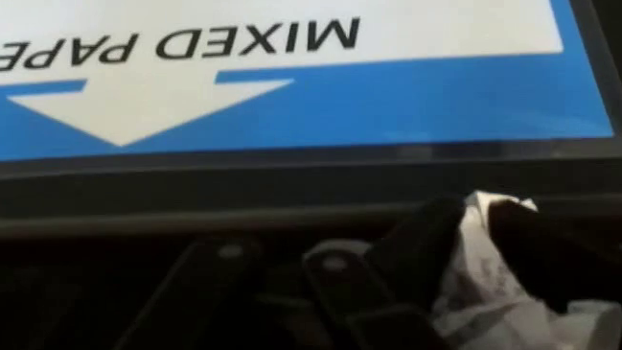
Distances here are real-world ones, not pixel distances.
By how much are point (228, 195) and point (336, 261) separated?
7.5 cm

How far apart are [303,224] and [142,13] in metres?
0.124

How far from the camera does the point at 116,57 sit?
0.805 feet

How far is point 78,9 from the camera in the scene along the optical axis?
0.274 m

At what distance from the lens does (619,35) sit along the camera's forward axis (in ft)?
0.707

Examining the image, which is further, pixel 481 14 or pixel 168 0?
pixel 168 0

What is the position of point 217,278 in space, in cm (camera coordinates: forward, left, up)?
(11.8, 1.5, -1.7)

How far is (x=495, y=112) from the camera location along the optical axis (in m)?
0.199

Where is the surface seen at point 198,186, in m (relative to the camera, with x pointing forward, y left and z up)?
(0.197, 0.031, -0.003)

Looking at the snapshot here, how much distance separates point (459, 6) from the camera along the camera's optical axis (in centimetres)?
23.9

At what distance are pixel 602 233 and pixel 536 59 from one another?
0.061m

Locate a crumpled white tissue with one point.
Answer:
(526, 342)

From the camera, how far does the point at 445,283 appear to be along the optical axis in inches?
5.70

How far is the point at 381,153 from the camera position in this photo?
0.637 feet

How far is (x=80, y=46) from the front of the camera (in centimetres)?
25.4

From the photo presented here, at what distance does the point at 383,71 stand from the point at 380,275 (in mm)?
109

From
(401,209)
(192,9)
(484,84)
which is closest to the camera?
(401,209)
